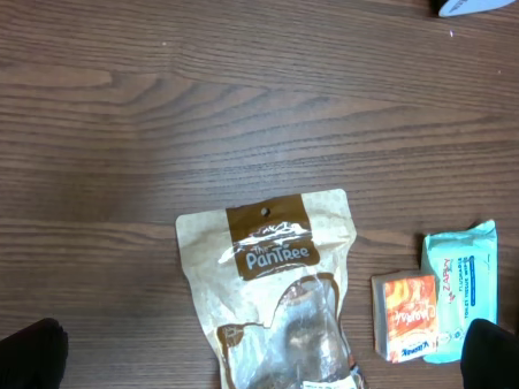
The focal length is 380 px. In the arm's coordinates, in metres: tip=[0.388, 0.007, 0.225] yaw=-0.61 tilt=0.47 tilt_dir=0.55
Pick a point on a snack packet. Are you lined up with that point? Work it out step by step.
Snack packet: at (262, 249)
Going straight down, the gripper lands at: (202, 240)
Offset right in the image ~ 0.048 m
Offset up in the image ~ -0.006 m
Image right, in the arm's axes = (cos(yaw), sin(yaw)) = (cos(-0.61), sin(-0.61)) = (0.820, -0.573)
Image up, in the arm's axes = (-sin(yaw), cos(yaw)) = (0.573, 0.820)
Move = offset right * image right + offset up * image up = 0.048 * (0.820, -0.573) + (-0.006) * (0.573, 0.820) = (0.036, -0.032) m
Goal = tip + move = (0.388, 0.007) + (0.036, -0.032) = (0.424, -0.025) m
Length of the move = sqrt(0.036**2 + (-0.032)**2) = 0.048 m
Lined up (within 0.02 m)? 0.048 >= 0.02, so no
